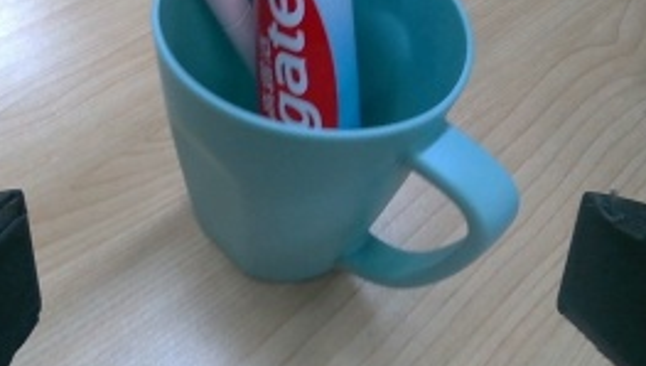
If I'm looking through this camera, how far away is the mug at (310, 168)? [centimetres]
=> Around 13.4 centimetres
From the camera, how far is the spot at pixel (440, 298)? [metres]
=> Around 0.218 metres
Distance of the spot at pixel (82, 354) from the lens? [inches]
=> Around 7.1 inches
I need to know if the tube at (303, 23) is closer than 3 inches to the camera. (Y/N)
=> N
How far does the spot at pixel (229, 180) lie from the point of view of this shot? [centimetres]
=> Around 15.0 centimetres
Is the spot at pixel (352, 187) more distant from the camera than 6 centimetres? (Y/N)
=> Y
